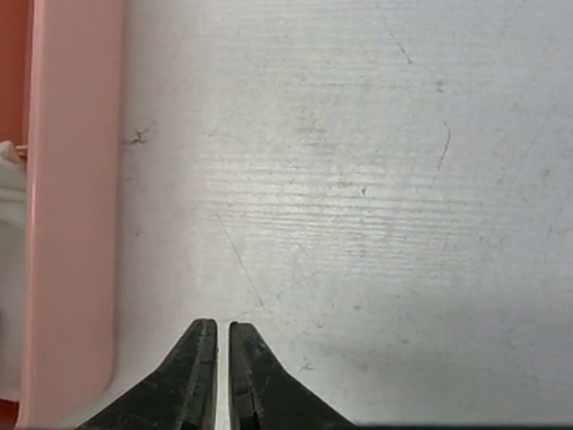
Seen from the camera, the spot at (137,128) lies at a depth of 0.290 m.
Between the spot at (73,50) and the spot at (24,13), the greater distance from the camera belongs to the spot at (24,13).
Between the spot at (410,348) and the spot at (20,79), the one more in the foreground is the spot at (410,348).
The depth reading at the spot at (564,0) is 0.261 m.
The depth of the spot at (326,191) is 0.271 m.
